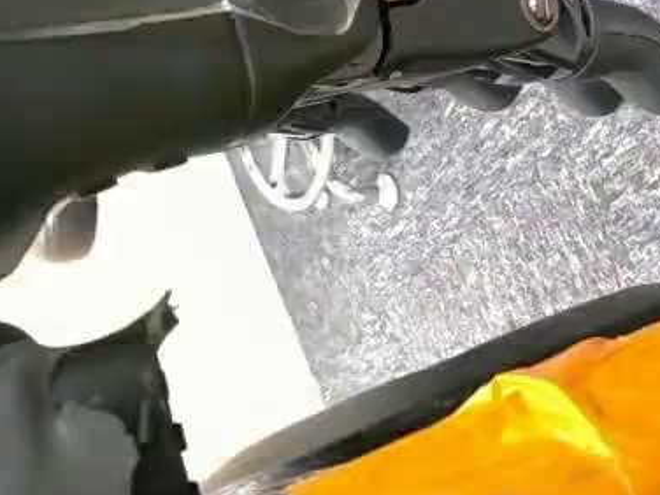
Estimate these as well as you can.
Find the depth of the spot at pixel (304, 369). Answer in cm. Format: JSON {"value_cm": 110.4}
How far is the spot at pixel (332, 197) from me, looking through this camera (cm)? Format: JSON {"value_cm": 93.2}
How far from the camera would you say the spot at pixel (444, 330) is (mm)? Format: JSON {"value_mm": 847}
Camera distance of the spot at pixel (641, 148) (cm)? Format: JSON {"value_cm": 59.1}
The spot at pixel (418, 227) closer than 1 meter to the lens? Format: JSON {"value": true}
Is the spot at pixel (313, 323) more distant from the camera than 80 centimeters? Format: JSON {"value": true}
